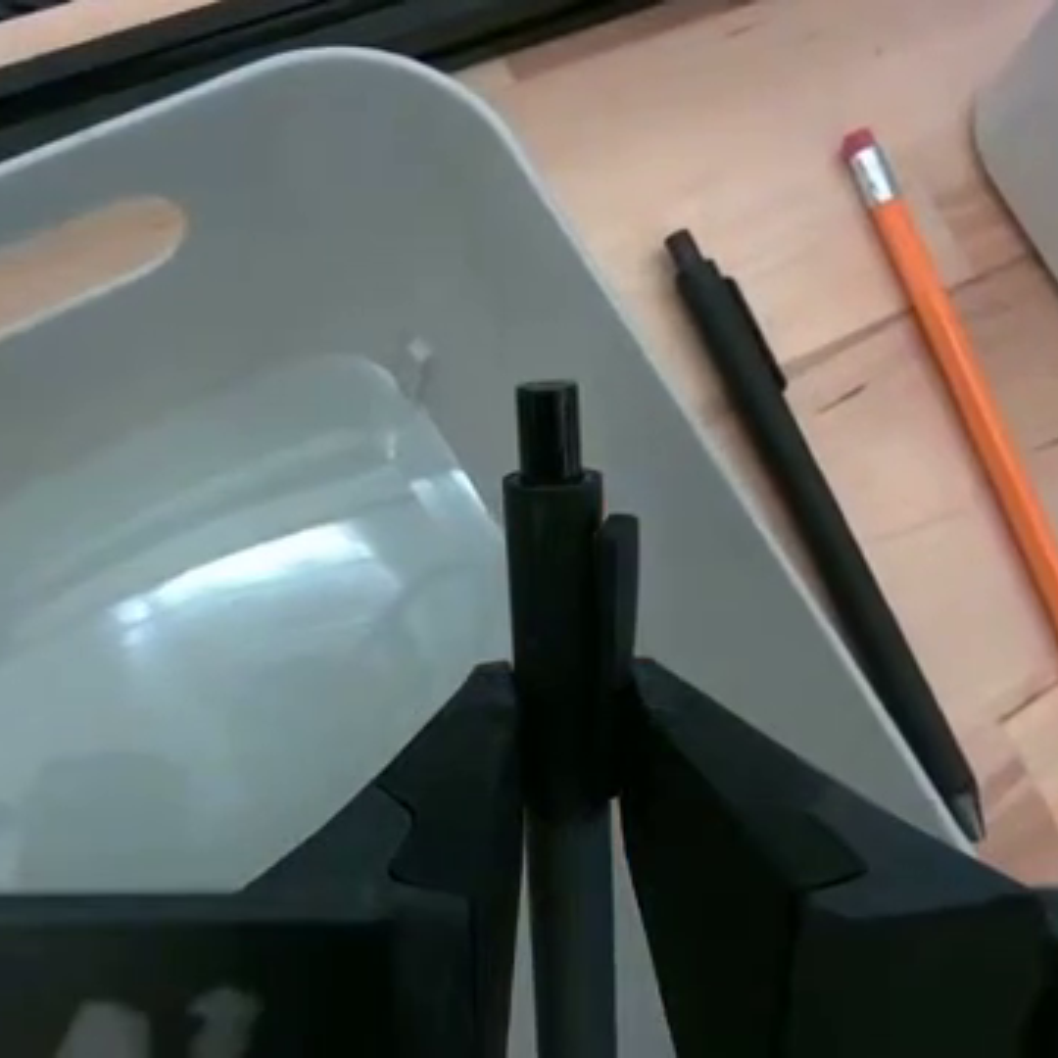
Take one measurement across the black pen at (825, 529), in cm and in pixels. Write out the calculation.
Physical size: about 14.4 cm
Endpoints: (682, 234), (976, 839)
Size in pixels = sqrt((976 - 682)^2 + (839 - 234)^2) = 673 px
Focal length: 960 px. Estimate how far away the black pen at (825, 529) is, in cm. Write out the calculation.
Distance = focal length * physical size / size in pixels = 960 * 14.4 / 673 = 20.5 cm
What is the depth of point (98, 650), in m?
0.180
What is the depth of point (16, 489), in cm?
18.3
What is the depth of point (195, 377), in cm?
18.5
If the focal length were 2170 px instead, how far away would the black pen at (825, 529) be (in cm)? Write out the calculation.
Distance = focal length * physical size / size in pixels = 2170 * 14.4 / 673 = 46.4 cm
